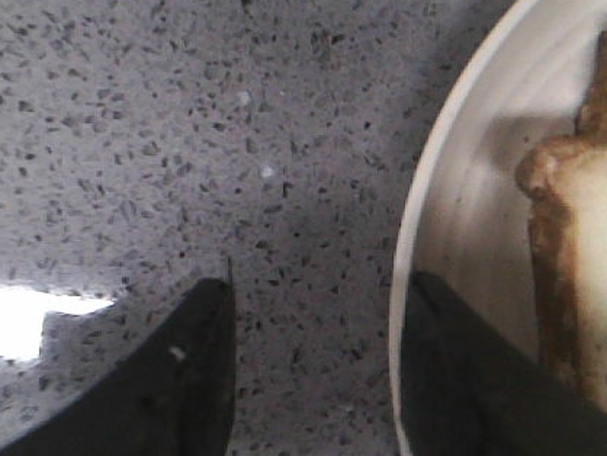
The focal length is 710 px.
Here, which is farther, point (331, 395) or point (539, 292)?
point (331, 395)

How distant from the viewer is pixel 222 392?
0.363 feet

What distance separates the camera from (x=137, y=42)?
161mm

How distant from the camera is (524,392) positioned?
81 mm

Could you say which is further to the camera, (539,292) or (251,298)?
(251,298)

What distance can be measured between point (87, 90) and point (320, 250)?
0.211ft

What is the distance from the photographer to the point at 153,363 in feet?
0.295

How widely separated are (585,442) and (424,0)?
0.394 feet

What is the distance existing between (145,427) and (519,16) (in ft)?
0.353

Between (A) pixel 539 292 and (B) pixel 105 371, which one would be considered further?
(B) pixel 105 371

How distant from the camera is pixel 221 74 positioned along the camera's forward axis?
0.533 feet

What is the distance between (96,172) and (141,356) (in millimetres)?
80

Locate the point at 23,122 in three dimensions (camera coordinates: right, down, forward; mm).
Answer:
(-63, -24, 160)

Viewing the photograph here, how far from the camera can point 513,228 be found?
6.48 inches

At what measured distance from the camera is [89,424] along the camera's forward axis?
0.251 ft

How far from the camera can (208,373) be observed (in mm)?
100

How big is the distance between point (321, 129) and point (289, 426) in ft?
0.222

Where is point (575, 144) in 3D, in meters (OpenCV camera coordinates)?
(0.050, -0.015, 0.131)

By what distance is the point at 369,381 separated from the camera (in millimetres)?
168

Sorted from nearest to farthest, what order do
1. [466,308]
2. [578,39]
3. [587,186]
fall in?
[466,308]
[587,186]
[578,39]

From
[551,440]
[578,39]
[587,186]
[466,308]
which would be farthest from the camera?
[578,39]

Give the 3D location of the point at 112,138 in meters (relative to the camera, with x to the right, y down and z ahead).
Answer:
(-0.043, -0.020, 0.162)
